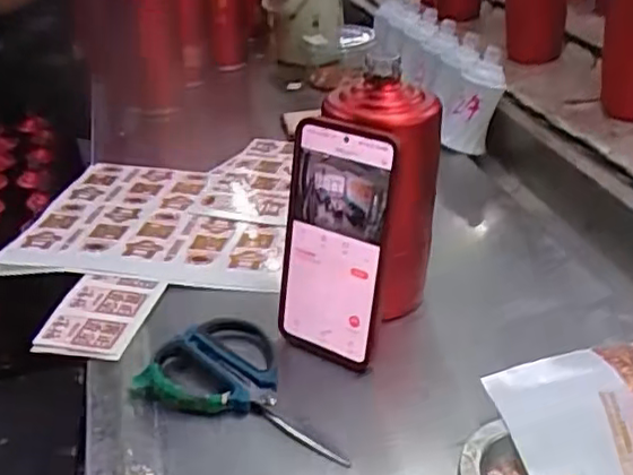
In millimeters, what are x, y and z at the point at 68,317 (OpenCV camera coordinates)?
(-192, 62, 556)

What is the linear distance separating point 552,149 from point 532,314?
21.6 centimetres

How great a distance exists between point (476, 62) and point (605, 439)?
54.6 cm

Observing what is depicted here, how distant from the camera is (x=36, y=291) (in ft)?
3.44

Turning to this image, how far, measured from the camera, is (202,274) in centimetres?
61.8

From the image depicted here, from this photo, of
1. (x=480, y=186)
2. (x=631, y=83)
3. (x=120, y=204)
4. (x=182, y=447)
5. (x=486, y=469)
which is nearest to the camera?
(x=486, y=469)

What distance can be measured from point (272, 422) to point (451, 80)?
1.692ft

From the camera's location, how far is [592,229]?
682 millimetres

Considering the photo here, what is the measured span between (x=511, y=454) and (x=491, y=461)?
1.6cm

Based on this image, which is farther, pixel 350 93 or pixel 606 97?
pixel 606 97

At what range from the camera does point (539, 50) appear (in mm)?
1064

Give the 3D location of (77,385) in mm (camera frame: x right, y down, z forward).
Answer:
(-343, 212, 1030)

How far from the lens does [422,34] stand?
3.377ft

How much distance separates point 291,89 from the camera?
1072 millimetres

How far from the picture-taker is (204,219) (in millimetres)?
703

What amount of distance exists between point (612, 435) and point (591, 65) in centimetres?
73.6

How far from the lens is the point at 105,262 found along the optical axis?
622 millimetres

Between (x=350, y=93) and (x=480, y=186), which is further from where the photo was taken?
(x=480, y=186)

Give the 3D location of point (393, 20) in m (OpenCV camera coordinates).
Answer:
(0.114, -0.319, 1.042)

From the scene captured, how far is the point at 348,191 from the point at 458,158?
442 mm

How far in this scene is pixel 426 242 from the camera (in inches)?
21.08

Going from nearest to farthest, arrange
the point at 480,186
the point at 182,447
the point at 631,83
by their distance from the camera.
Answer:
1. the point at 182,447
2. the point at 631,83
3. the point at 480,186

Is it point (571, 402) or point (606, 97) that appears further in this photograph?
point (606, 97)
